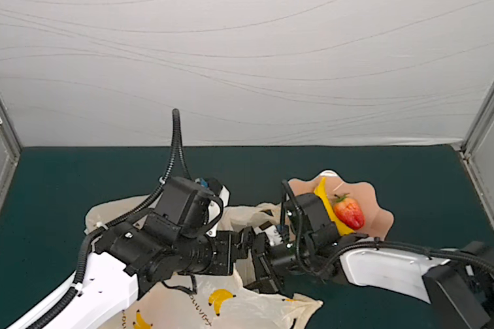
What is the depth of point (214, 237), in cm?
70.7
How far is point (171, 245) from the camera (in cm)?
60.0
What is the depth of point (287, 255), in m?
0.822
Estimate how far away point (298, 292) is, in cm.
85.1
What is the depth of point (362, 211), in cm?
107.2
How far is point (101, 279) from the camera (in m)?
0.520
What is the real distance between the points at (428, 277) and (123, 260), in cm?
34.7
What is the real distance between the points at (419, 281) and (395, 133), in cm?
77.2
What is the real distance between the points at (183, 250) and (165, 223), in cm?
5.6
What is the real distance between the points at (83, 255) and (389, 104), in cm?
90.5
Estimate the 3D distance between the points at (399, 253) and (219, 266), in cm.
25.0
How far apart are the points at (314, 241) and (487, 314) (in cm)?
28.9
